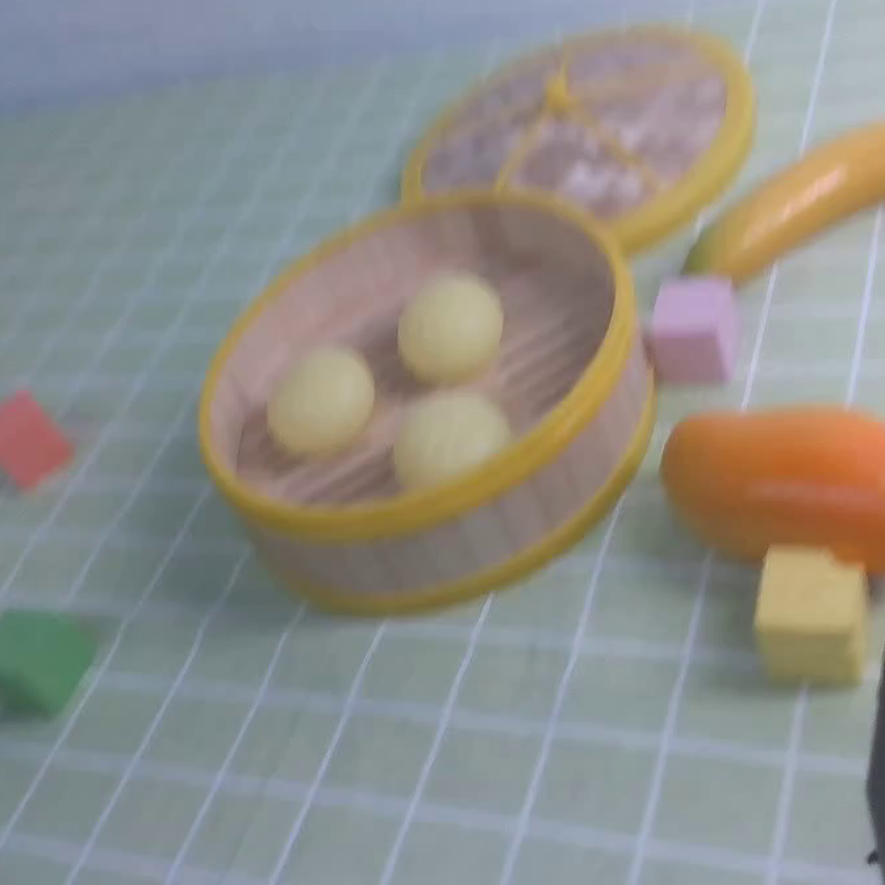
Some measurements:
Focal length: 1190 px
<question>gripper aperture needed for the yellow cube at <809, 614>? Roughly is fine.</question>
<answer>It measures about 4 cm.</answer>
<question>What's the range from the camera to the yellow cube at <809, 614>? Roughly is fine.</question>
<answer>The yellow cube at <809, 614> sits about 42 cm away.</answer>
